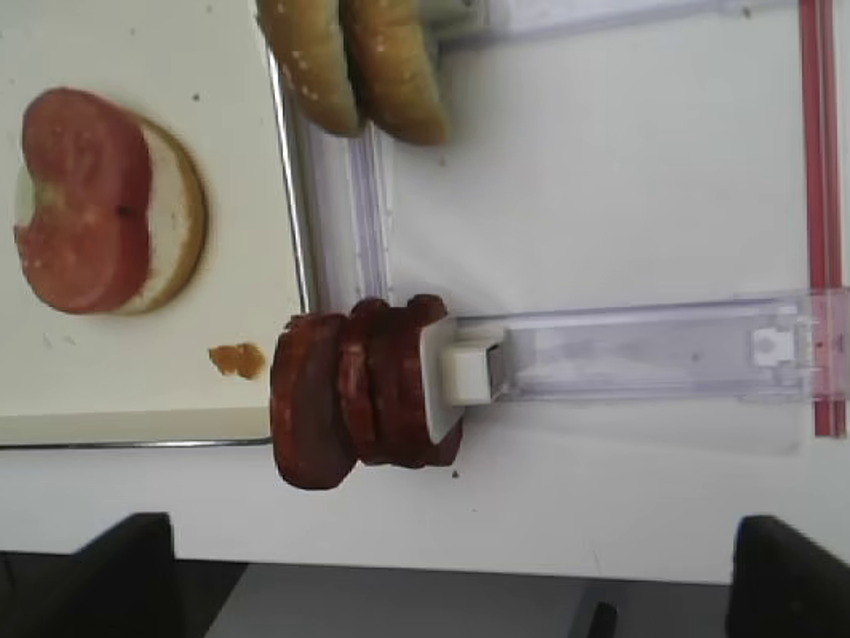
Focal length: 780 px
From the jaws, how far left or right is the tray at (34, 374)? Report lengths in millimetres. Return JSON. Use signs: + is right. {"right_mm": -194}
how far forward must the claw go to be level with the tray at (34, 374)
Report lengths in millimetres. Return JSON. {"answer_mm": 239}
